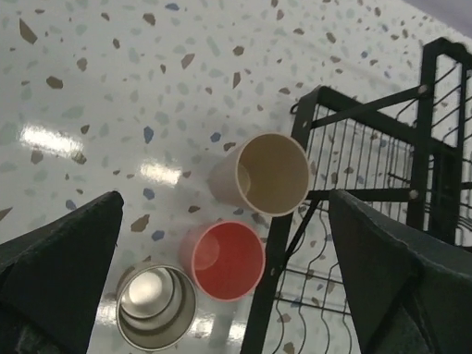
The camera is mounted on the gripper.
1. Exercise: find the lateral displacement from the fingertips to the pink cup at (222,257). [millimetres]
19 mm left
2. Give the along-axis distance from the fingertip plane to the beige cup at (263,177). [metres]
approximately 0.185 m
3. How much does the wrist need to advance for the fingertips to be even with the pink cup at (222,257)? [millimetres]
approximately 100 mm
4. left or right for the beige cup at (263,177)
right
